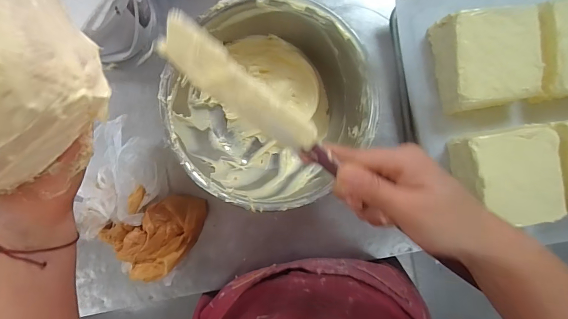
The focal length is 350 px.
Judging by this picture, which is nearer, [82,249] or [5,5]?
[5,5]

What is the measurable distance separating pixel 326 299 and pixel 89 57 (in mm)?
330

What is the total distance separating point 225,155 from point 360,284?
0.264 metres

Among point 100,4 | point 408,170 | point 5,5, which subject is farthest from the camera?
point 100,4

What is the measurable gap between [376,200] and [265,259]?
1.115 ft

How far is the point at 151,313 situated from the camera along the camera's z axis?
1.373 metres

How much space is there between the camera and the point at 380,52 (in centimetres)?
55.2

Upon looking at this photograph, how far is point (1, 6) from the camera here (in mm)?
172

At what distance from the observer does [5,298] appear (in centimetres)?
26.0

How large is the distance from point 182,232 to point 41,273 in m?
0.253

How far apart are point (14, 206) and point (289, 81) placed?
0.369m

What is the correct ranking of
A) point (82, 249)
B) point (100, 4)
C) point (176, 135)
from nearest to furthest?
1. point (100, 4)
2. point (176, 135)
3. point (82, 249)

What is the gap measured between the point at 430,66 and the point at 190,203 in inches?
15.94

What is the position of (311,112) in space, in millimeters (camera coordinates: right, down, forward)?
(41, -70, 524)

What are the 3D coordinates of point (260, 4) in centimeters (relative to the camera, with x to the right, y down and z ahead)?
(-2.9, -19.7, 43.9)

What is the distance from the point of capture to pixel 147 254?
0.500 meters

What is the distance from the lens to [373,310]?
15.25 inches

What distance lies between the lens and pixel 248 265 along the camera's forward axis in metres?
0.542

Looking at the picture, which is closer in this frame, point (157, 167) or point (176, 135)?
point (176, 135)

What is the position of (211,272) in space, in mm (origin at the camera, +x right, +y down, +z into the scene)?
(-114, 177, 545)

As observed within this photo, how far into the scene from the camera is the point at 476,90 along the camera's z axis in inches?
17.98

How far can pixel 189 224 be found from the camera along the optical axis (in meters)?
0.513

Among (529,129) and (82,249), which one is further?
(82,249)
